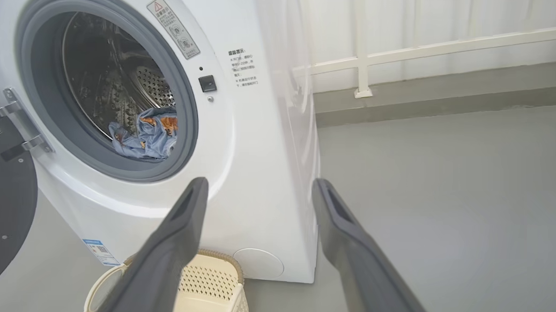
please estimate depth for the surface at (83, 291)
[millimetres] 656 mm
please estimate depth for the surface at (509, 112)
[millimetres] 1058 mm
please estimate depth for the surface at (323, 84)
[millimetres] 1363 mm
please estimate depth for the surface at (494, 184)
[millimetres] 763 mm
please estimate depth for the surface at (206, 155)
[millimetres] 446 mm
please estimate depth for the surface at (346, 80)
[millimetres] 1333 mm
